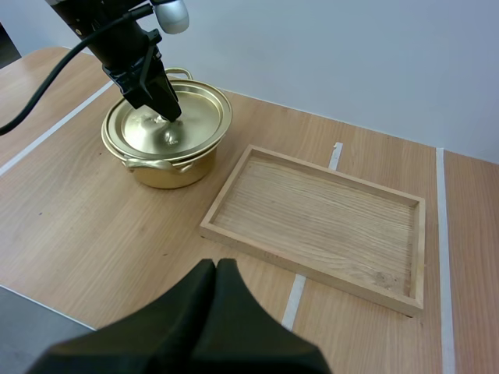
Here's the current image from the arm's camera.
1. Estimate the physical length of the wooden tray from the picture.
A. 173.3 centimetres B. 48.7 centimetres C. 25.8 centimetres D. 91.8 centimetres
C. 25.8 centimetres
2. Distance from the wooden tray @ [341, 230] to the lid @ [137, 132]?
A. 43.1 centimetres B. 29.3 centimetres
B. 29.3 centimetres
